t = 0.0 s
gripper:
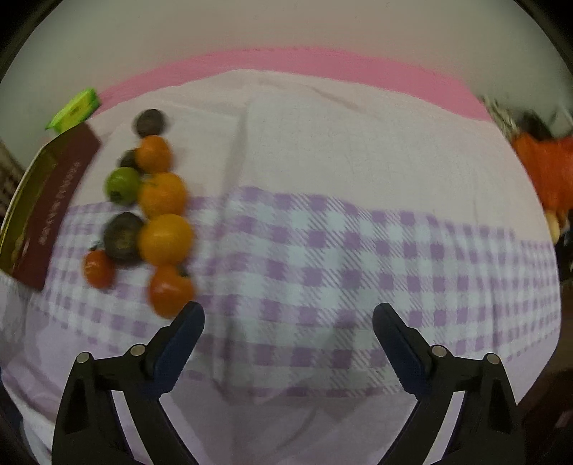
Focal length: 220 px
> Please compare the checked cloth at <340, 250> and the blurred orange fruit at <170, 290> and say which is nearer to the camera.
the blurred orange fruit
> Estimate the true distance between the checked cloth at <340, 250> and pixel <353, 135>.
0.128 m
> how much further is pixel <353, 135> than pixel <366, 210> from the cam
0.035 m
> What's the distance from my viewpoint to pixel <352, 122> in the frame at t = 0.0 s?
0.207 m
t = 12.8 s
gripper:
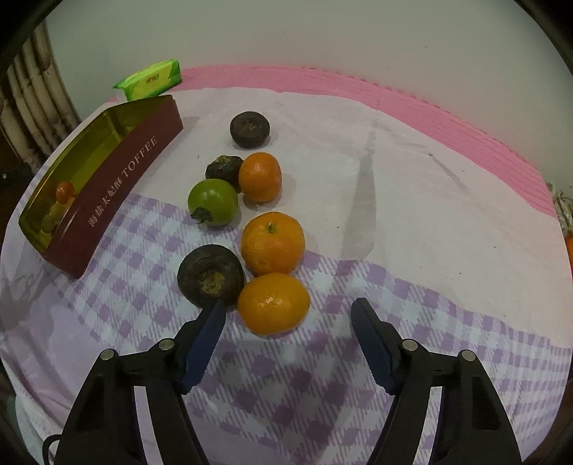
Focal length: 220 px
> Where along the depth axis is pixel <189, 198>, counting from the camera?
0.144 m
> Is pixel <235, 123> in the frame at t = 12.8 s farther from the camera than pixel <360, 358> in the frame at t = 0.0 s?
yes
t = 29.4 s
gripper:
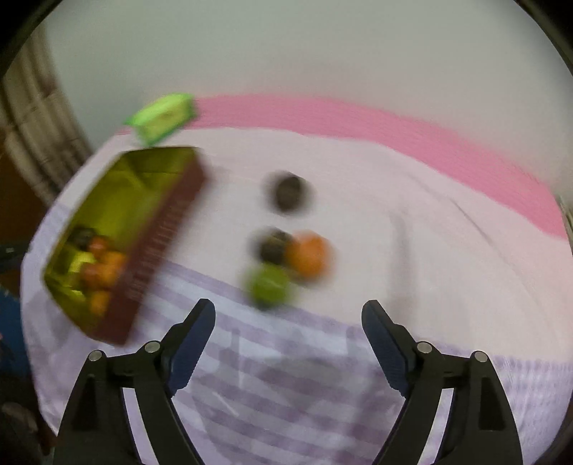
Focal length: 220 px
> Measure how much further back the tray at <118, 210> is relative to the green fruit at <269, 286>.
0.073 m
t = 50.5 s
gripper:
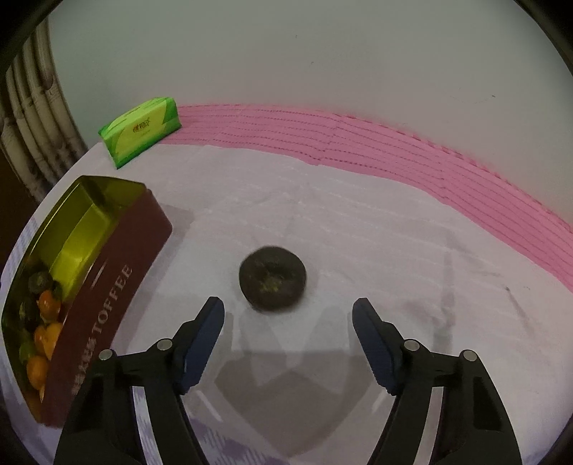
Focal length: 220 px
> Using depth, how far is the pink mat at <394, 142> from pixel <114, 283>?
0.344 m
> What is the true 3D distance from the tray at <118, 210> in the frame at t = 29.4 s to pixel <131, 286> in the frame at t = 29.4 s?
0.141 m
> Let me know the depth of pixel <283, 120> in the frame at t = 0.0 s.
0.201 m
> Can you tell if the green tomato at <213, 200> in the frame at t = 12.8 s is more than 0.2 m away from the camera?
no
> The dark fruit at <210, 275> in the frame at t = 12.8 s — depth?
0.121 m
